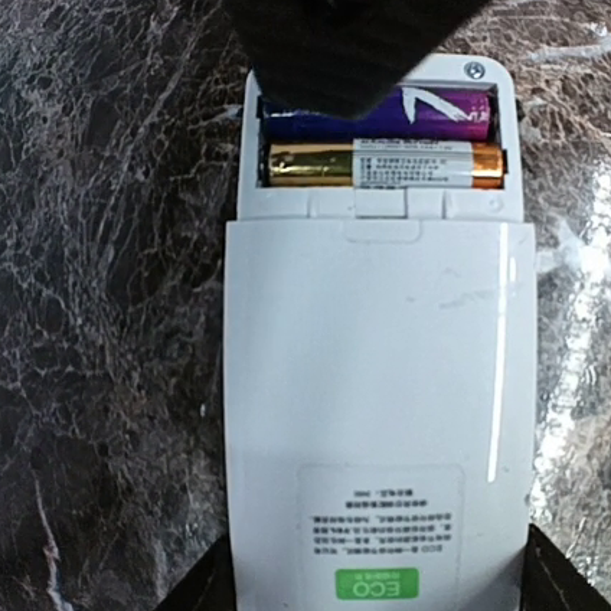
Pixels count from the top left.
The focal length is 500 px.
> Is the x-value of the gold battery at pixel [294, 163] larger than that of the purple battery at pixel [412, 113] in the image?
no
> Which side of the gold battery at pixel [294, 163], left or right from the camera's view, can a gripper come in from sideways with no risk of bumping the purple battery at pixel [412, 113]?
left
